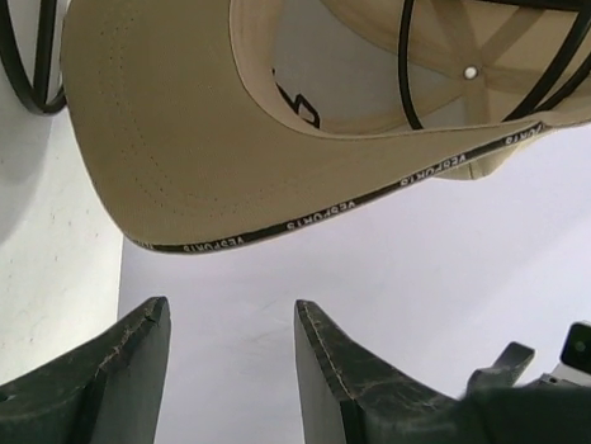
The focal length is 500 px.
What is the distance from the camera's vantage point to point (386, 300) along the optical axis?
0.701 metres

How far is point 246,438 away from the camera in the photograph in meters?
0.703

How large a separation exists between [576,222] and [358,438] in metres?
0.780

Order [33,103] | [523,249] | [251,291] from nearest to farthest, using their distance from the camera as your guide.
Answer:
[33,103]
[251,291]
[523,249]

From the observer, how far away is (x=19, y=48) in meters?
0.160

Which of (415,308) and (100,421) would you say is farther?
(415,308)

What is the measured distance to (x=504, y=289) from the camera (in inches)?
28.97

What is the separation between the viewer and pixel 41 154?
199mm

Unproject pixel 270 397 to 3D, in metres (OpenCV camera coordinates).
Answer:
(-0.035, 0.251, 0.698)

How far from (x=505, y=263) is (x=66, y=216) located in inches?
24.89

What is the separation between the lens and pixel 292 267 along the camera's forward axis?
0.666 metres

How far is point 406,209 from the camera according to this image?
2.238 feet

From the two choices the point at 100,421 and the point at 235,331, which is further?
the point at 235,331

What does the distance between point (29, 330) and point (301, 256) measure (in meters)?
0.478

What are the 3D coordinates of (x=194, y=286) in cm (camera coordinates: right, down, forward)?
(-13.2, 8.4, 64.2)

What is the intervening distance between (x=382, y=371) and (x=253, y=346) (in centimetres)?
60.9

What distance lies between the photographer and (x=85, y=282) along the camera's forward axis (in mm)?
334

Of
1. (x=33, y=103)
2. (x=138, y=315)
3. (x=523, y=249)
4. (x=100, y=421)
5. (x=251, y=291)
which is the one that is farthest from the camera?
(x=523, y=249)

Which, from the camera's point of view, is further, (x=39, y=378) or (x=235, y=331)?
(x=235, y=331)

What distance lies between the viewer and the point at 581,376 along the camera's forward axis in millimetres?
436

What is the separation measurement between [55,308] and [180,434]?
502 mm

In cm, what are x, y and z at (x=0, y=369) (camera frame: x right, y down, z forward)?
(-10.9, 5.4, 17.1)

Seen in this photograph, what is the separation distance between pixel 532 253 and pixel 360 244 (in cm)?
25.3
